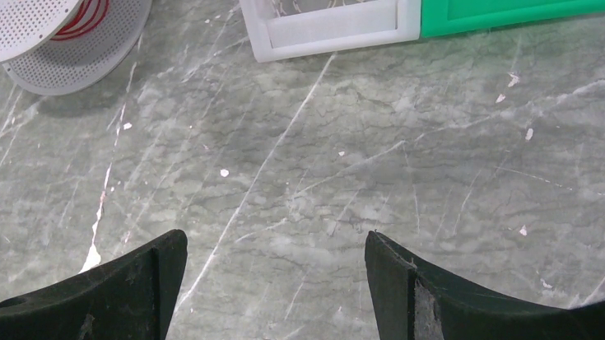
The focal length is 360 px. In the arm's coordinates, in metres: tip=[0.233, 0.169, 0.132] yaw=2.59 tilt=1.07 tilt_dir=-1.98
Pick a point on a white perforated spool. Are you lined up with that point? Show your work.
White perforated spool: pixel (65, 66)
Where the gripper would land, going straight down: (325, 249)
Offset right in the image ≈ -0.262 m
Offset up in the image ≈ 0.189 m
Image right, in the arm's axes = (cos(yaw), sin(yaw)) = (cos(2.59), sin(2.59)) = (-0.852, 0.524)
Image up, in the arm's axes = (-sin(yaw), cos(yaw)) = (-0.524, -0.852)
Move = offset right * image right + offset up * image up = -0.262 * (-0.852, 0.524) + 0.189 * (-0.524, -0.852) = (0.124, -0.298) m
New position = tip + move = (0.233, 0.169) + (0.124, -0.298) = (0.357, -0.129) m
Length of the move = sqrt(0.124^2 + (-0.298)^2) = 0.323 m
Lined up (within 0.02 m)? 0.323 >= 0.02, so no
